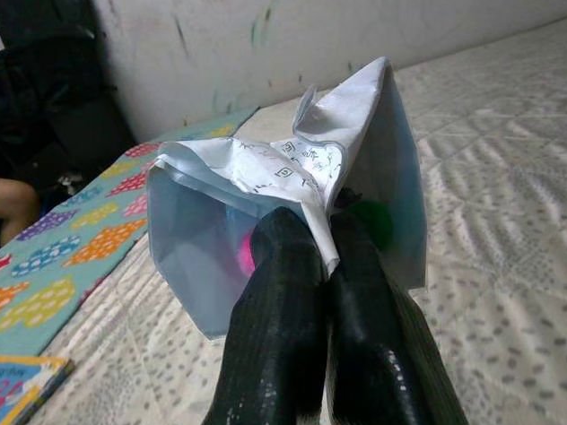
- Find which of the wrapper seen at (293, 191) and point (117, 316) lies farther from the camera.
= point (117, 316)
- Say the depth of point (513, 266). Use centimeters. Number only.
= 32.7
- What's the depth of point (309, 197) in this frame (centimeters)? Number only.
= 9.0
- How far away does point (253, 290) sit from the point where this was shot (centimeters)? Number only.
= 6.7
- 170 cm: is point (496, 54) farther than that from the camera? Write 1 for yes and 0 for no.
= 0
